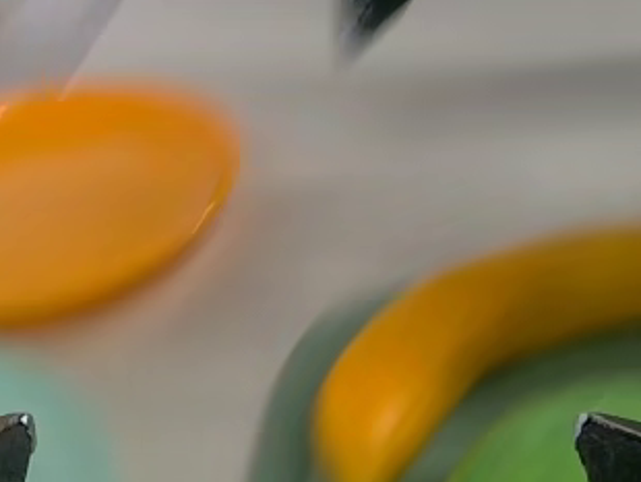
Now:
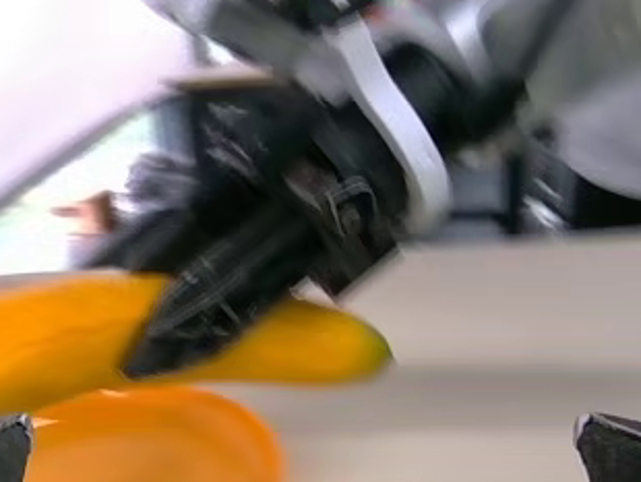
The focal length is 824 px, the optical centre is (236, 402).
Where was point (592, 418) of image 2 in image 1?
on the gripper
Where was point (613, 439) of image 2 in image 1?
on the gripper
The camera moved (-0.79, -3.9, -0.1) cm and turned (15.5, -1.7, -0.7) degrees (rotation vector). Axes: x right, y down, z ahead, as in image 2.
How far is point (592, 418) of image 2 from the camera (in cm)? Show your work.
Match in image 1: it moves with the camera, so can't triangulate
Estimated depth ~ 10.2 cm
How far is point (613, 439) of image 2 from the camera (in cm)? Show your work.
Match in image 1: it moves with the camera, so can't triangulate
Estimated depth ~ 9.4 cm
